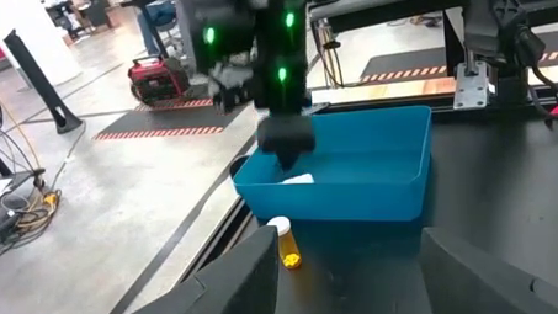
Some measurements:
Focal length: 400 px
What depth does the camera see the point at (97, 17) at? Approximately 582 centimetres.
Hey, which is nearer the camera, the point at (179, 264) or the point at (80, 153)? The point at (179, 264).
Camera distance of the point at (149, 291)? Approximately 181 centimetres.
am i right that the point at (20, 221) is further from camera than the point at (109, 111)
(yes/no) No.
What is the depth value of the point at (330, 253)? Approximately 48 centimetres.
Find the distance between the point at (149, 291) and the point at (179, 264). Approximately 17 centimetres.
